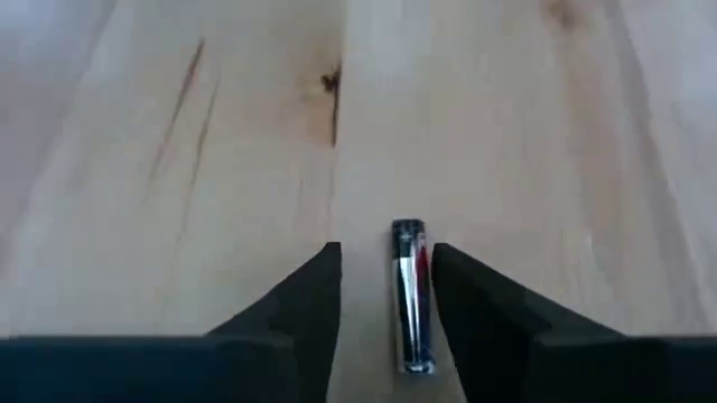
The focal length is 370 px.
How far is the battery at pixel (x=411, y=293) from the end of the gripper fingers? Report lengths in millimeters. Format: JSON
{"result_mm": 19}
